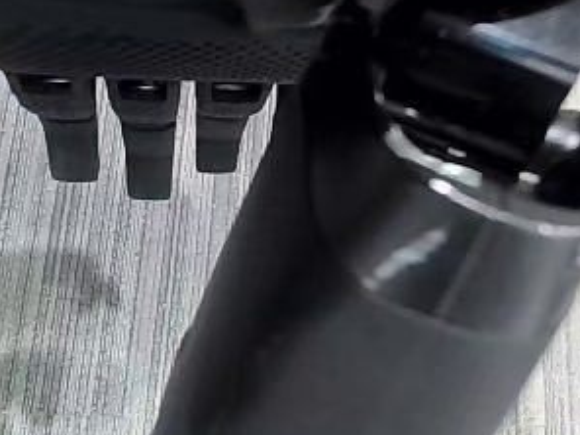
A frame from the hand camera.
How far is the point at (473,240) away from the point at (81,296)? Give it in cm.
59.5cm
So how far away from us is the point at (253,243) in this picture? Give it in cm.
7.5cm
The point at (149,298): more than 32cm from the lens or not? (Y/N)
Y
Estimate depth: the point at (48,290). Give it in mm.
585mm
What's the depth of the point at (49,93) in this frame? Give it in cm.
11.0cm
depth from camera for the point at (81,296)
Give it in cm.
60.2cm
